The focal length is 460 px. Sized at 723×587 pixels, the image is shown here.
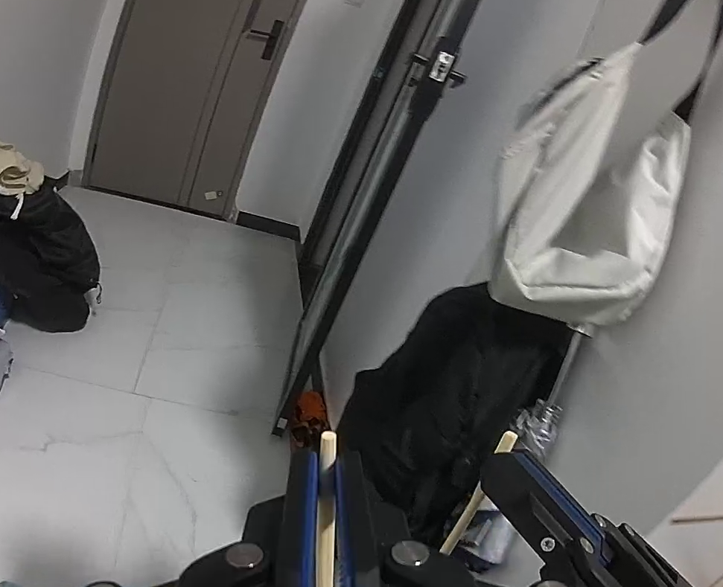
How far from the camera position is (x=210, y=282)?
1.771 metres

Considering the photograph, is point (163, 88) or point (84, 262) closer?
point (84, 262)

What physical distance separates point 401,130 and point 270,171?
5.307 feet

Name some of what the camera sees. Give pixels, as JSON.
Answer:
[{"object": "wooden chopstick", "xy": [325, 560]}]

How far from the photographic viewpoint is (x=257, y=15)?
1908 millimetres

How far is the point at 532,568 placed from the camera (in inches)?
17.42

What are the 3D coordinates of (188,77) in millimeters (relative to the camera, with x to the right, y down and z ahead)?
(-825, -1110, 2000)

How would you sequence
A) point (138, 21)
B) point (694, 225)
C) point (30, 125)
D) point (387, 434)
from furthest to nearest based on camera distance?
point (138, 21), point (30, 125), point (387, 434), point (694, 225)

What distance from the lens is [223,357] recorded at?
1.393m

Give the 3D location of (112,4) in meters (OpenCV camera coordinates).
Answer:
(-1.148, -1.467, 1.669)

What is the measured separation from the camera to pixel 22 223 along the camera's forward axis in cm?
91.3

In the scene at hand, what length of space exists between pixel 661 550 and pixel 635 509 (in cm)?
9.4

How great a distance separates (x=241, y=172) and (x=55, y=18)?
4.169 ft

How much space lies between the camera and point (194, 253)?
1.936 meters

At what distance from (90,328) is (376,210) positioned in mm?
953

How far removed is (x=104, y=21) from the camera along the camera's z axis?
169.8 centimetres

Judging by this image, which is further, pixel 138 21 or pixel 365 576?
pixel 138 21

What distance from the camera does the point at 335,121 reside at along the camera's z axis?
2238 millimetres
